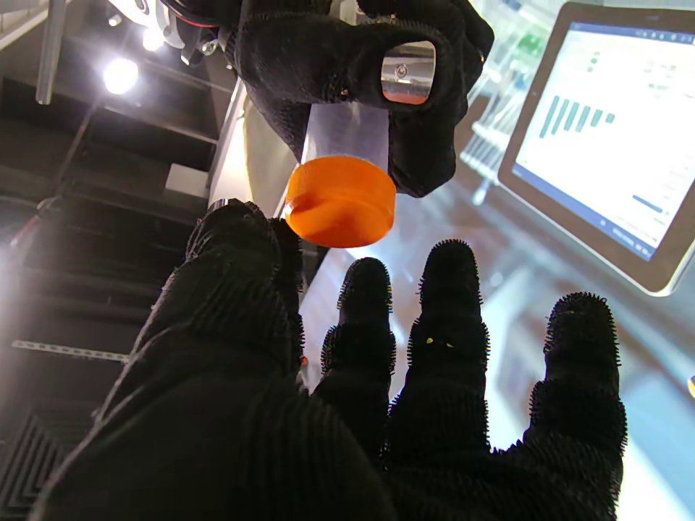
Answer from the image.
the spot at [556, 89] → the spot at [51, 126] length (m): 5.00
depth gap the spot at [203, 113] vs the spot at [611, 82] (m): 3.91
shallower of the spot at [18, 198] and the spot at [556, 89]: spot at [556, 89]
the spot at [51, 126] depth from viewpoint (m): 4.09
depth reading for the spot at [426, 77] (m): 0.11
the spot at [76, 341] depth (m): 2.72
